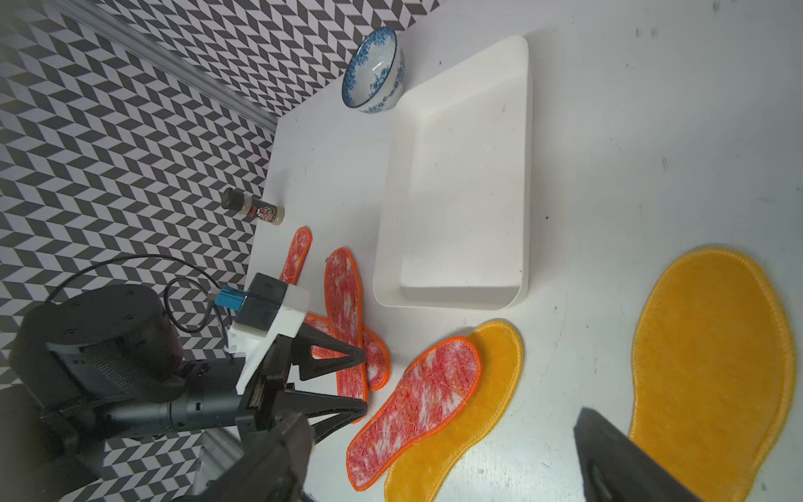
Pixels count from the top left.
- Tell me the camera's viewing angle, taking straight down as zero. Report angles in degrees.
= 43
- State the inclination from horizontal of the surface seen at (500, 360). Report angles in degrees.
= 1
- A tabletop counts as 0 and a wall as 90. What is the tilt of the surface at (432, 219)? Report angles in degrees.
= 1
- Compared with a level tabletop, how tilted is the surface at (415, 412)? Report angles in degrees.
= 6
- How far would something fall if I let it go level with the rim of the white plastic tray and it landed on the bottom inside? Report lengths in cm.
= 2.8
